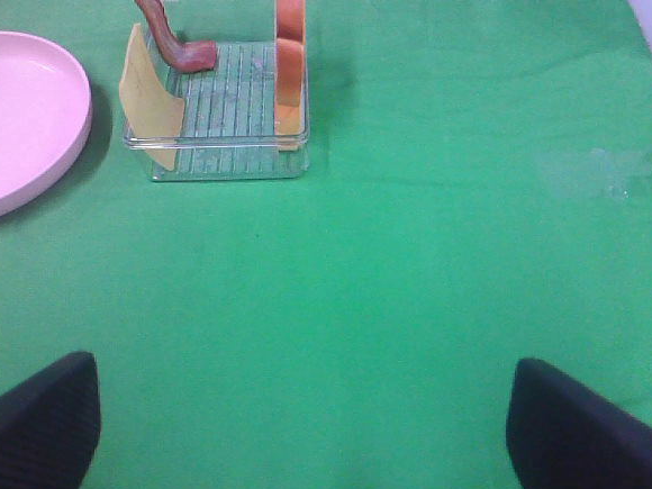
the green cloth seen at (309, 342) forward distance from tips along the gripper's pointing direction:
0.21 metres
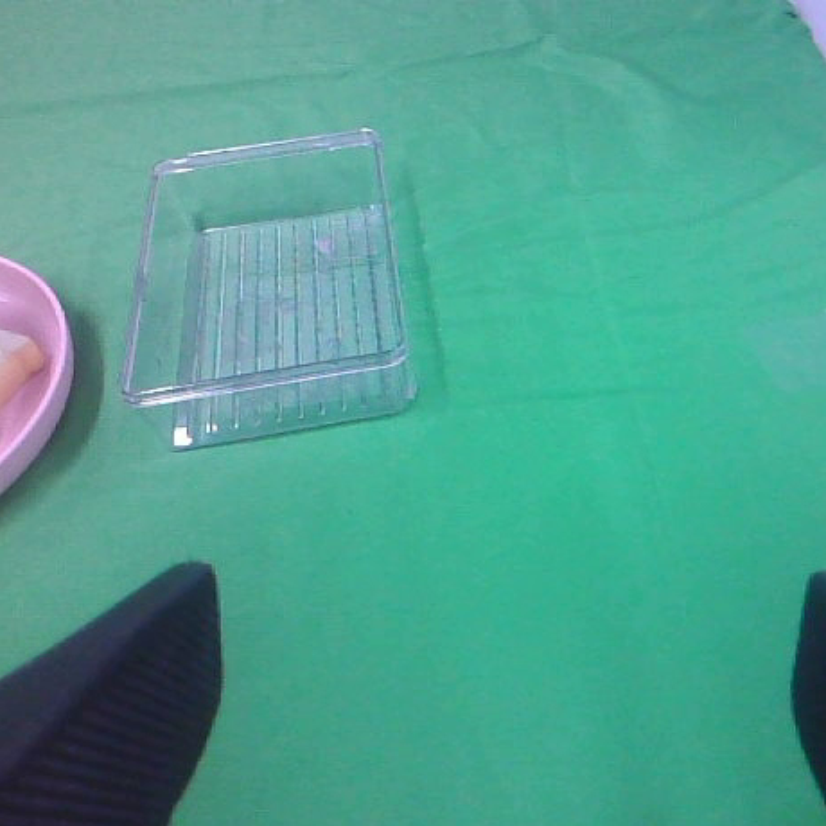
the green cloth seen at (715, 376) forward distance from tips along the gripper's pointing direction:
0.32 metres
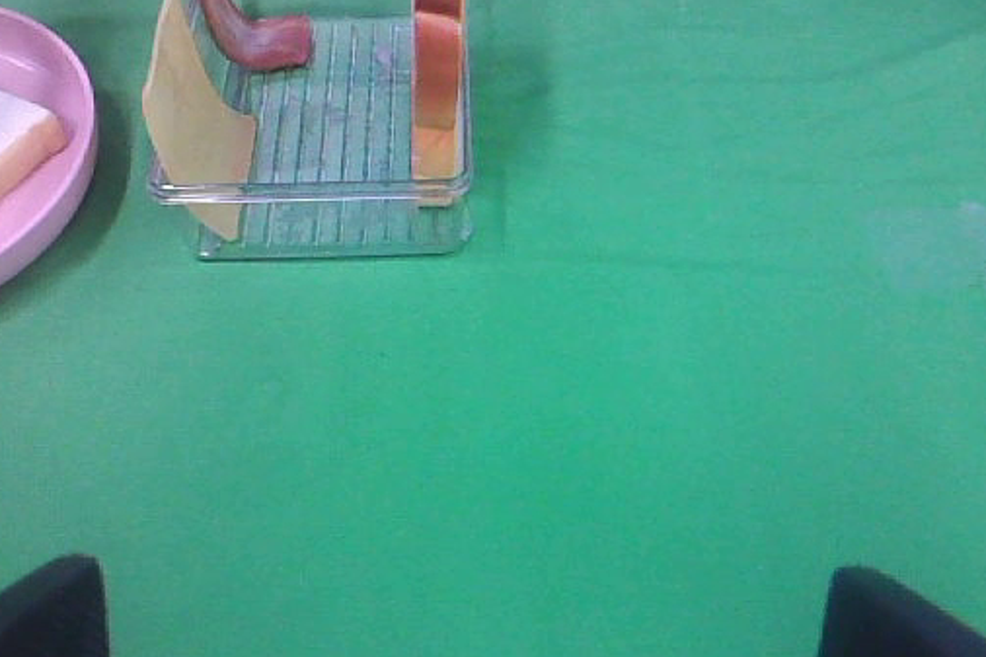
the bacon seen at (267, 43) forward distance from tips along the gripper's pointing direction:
0.42 metres
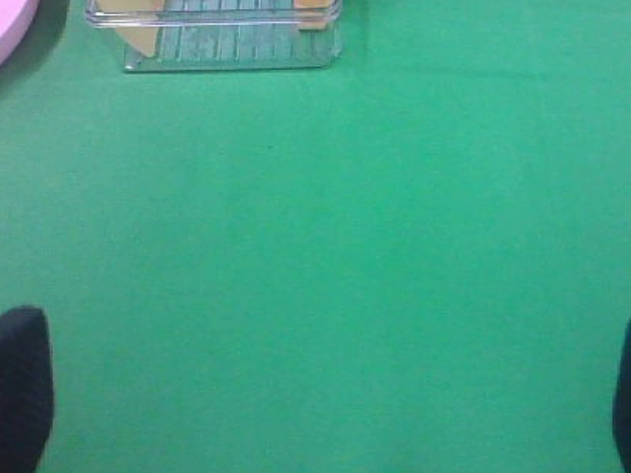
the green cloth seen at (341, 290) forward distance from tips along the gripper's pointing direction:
0.21 metres
